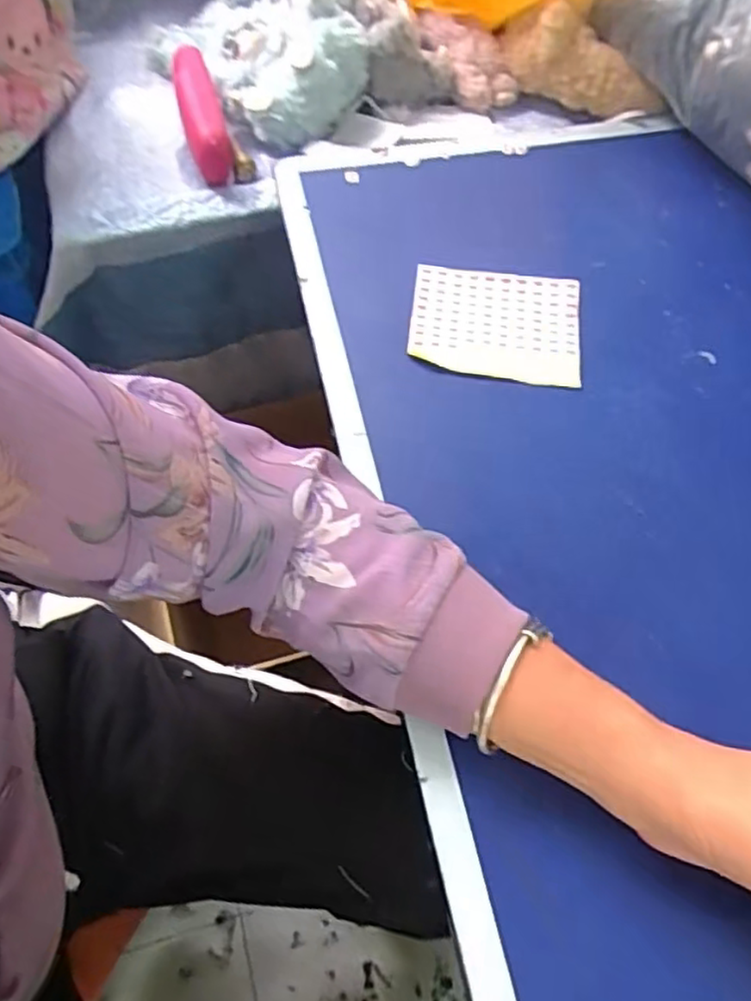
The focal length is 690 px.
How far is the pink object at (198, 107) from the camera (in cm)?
60.5
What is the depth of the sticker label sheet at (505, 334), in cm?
50.5
